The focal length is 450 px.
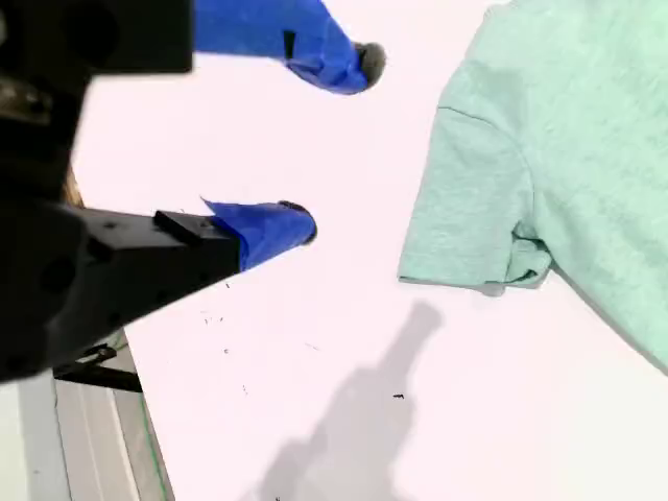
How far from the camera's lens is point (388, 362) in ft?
0.648

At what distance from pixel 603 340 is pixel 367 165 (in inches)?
5.50

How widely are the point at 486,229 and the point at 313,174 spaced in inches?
4.53

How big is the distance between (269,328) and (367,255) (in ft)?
0.246

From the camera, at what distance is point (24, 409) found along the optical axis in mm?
362

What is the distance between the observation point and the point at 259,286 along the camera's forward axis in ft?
0.858

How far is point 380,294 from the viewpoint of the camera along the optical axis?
20.9cm

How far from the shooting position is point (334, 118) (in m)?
0.263

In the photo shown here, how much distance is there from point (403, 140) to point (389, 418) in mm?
143

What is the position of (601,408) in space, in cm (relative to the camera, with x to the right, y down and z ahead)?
(7.8, 5.9, 14.7)

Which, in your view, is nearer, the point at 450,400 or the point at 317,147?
the point at 450,400

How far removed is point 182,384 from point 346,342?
0.418 feet

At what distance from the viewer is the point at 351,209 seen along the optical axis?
0.771ft

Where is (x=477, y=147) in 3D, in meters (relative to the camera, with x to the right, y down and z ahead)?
(0.053, -0.045, 0.197)

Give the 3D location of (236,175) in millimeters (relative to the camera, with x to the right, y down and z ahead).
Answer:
(-82, -49, 307)

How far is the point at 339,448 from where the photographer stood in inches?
7.92

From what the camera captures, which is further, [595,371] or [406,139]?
[406,139]

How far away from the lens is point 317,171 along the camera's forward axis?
25.9 centimetres

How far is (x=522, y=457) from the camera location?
0.516 ft

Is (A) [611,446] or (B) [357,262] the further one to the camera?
(B) [357,262]

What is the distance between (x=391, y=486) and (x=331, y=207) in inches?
5.72
